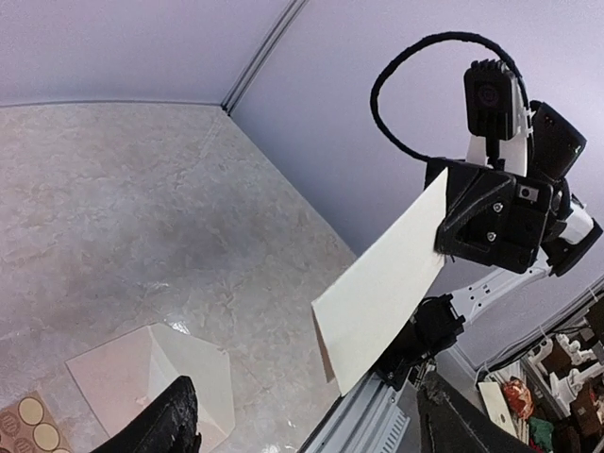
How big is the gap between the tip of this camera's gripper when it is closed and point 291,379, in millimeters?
371

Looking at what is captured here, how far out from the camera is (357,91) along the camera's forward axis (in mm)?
750

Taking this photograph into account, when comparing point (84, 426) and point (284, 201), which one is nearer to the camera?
point (84, 426)

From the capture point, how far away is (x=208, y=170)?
0.641 metres

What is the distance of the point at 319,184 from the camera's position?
85.8 cm

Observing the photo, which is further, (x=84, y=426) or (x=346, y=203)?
(x=346, y=203)

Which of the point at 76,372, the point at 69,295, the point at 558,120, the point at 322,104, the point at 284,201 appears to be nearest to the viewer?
the point at 558,120

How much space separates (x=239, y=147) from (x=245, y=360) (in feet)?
1.721

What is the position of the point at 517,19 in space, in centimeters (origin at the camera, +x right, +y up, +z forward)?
(46.5, 45.0, 51.9)

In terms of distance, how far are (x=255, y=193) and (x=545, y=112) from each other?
1.824 ft

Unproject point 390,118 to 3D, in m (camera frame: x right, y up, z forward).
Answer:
(0.201, 0.251, 0.726)

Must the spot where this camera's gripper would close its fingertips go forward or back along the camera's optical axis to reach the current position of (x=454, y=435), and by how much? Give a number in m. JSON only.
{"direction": "back", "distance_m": 0.028}

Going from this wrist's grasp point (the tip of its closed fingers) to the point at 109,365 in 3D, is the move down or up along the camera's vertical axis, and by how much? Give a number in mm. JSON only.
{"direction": "down", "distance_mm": 97}

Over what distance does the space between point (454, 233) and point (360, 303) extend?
0.083 meters

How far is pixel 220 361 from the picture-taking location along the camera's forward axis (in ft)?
1.265

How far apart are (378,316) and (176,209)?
44.9cm

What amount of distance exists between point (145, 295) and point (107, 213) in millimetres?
140

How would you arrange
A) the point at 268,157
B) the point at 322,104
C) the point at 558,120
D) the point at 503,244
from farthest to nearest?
1. the point at 268,157
2. the point at 322,104
3. the point at 558,120
4. the point at 503,244

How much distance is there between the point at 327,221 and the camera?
0.869 meters

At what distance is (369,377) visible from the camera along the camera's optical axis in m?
0.514

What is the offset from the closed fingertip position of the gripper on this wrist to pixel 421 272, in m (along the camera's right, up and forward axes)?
(0.062, 0.027, 0.075)

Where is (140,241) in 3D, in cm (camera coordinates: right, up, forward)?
(-22.9, -2.0, 43.2)

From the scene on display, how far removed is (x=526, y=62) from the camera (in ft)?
1.768

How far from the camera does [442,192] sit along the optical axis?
161mm

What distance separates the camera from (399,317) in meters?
0.162

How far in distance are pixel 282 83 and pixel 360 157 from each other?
298 mm

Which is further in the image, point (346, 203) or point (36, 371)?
point (346, 203)
